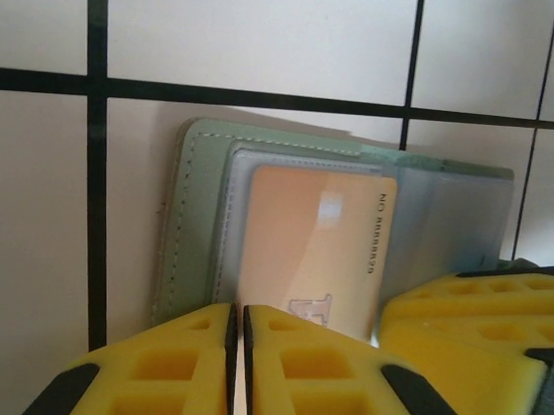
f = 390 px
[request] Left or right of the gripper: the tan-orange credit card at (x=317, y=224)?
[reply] right
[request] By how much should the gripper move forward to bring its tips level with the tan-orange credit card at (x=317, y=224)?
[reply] 0.8 in
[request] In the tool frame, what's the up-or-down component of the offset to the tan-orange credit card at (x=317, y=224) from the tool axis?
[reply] up: 0.6 in
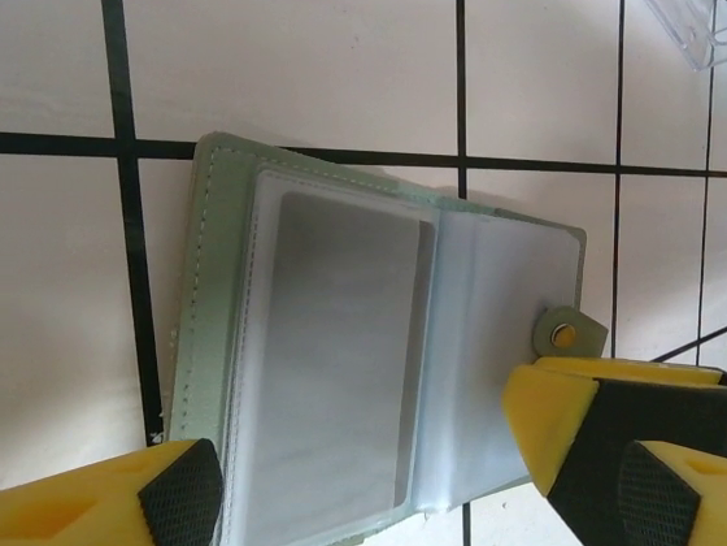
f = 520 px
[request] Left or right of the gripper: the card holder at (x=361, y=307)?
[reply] left
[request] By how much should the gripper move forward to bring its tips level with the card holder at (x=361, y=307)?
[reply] 2.1 in
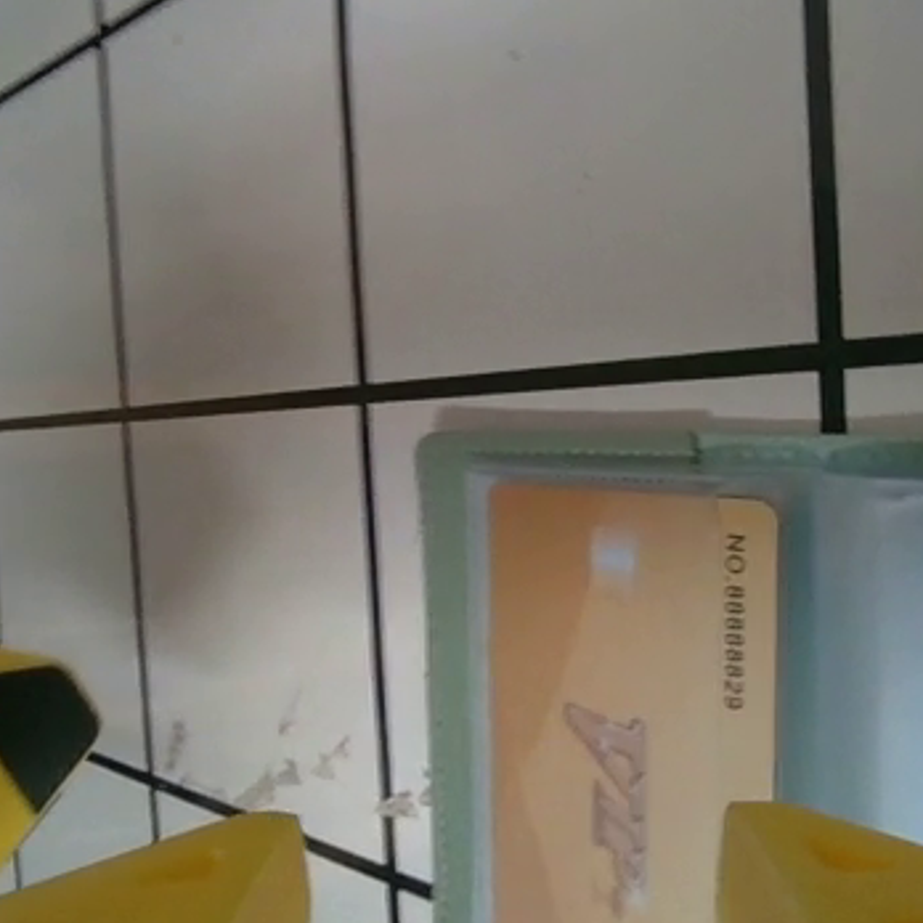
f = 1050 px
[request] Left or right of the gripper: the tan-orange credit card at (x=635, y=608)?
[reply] right
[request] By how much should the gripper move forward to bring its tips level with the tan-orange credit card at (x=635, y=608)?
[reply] 2.5 in
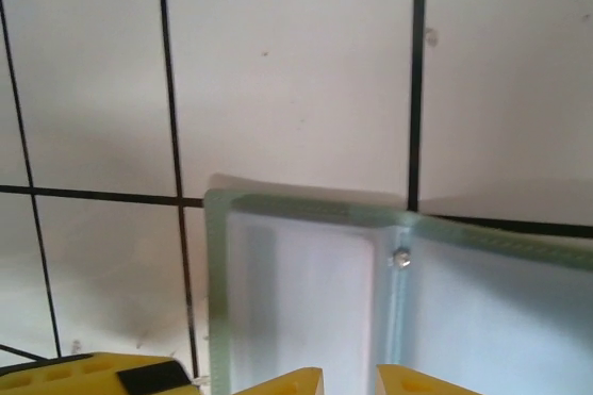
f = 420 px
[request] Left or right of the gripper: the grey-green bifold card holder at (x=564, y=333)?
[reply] right
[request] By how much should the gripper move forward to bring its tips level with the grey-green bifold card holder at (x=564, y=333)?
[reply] 1.2 in
